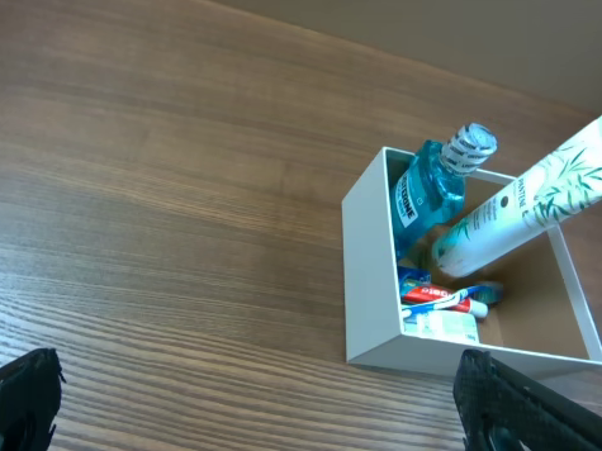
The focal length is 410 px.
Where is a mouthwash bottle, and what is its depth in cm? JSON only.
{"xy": [427, 193], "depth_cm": 35.5}
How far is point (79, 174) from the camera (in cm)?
42.0
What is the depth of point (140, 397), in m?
0.332
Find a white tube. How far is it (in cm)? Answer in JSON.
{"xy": [577, 176], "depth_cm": 29.4}
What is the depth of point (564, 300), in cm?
37.5
